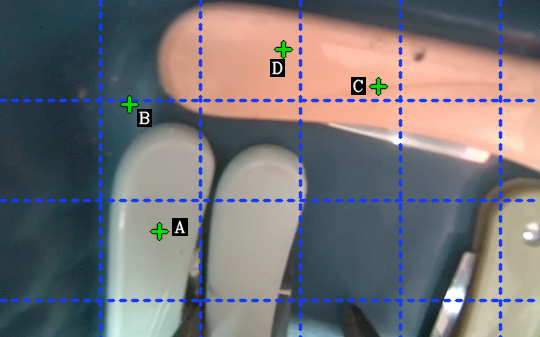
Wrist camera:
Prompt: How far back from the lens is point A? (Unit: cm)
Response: 8.2 cm.

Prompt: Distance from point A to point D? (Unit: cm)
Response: 5.2 cm.

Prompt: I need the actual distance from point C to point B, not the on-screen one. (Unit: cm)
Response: 5.9 cm.

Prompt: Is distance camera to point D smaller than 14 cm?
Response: Yes.

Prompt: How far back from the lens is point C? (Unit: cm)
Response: 6.6 cm.

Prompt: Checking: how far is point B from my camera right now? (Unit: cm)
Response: 7.9 cm.

